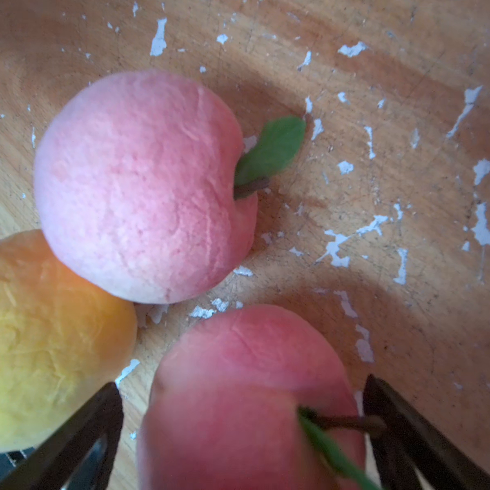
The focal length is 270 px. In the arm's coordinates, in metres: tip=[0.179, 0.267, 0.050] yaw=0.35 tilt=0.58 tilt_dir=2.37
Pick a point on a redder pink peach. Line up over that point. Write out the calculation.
Redder pink peach: pixel (250, 395)
Where the gripper would land: (245, 395)
Error right in the image ≈ 0.008 m
Error up in the image ≈ 0.013 m
Image right, in the arm's axes = (cos(yaw), sin(yaw)) = (cos(0.35), sin(0.35)) = (0.939, 0.343)
Image up, in the arm's axes = (-sin(yaw), cos(yaw)) = (-0.343, 0.939)
Move = error right × image right + error up × image up = 0.008 × (0.939, 0.343) + 0.013 × (-0.343, 0.939) = (0.003, 0.015) m
New position = tip + move = (0.179, 0.267) + (0.003, 0.015) = (0.182, 0.282) m
Length of the move = √(0.003² + 0.015²) = 0.015 m
Already lined up (within 0.02 m)? 0.015 < 0.02, so yes
